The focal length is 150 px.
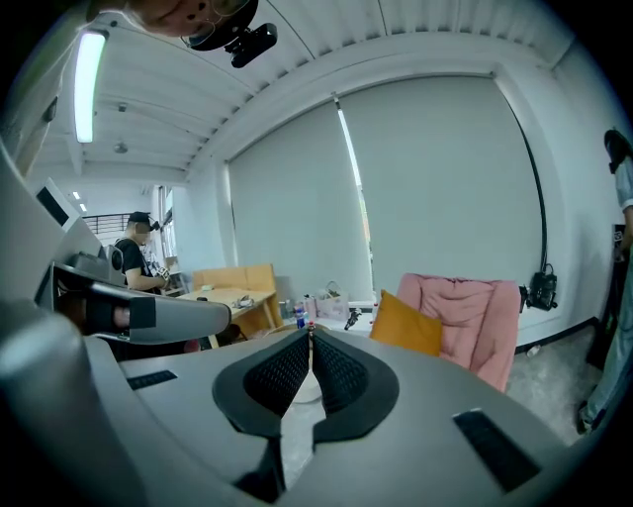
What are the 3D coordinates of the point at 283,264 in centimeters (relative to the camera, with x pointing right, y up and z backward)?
(-36.8, -14.3, -162.2)

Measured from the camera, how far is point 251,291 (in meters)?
1.500

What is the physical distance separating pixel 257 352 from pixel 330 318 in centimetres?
142.8

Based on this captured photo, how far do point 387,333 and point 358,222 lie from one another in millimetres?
935

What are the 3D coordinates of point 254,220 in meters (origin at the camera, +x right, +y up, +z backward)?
(-0.746, 0.382, -1.702)

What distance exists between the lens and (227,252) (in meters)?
1.785

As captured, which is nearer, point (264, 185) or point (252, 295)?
point (252, 295)

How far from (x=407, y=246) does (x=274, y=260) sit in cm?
134.8

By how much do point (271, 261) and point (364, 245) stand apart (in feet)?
3.411

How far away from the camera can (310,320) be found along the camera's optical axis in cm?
140.1

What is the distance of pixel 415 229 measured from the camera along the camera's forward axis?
1042 millimetres

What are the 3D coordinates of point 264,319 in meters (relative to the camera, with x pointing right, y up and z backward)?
(-0.525, -0.681, -1.388)

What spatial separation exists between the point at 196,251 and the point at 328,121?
2626 mm

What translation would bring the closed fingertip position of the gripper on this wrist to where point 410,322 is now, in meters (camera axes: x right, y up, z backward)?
(0.441, -0.270, -0.476)

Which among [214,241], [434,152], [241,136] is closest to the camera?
[434,152]

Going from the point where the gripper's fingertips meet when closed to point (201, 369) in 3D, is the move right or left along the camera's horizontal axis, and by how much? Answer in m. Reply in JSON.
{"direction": "left", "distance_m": 0.043}

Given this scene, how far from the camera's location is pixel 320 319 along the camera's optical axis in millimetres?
1398

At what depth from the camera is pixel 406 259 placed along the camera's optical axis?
1101mm

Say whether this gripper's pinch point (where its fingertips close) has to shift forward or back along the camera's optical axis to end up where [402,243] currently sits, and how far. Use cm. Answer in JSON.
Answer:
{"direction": "forward", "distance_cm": 99.2}

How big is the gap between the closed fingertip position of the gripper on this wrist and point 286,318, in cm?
153.0

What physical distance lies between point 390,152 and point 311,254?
117.6 centimetres

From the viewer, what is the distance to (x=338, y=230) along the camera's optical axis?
1341 millimetres

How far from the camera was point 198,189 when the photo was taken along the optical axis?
1886 millimetres

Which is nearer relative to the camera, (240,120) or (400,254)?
(400,254)

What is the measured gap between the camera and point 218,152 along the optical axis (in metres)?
1.636

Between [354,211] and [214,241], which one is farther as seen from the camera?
[214,241]

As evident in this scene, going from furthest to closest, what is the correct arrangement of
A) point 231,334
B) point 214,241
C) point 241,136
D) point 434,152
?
point 214,241 > point 241,136 > point 231,334 > point 434,152
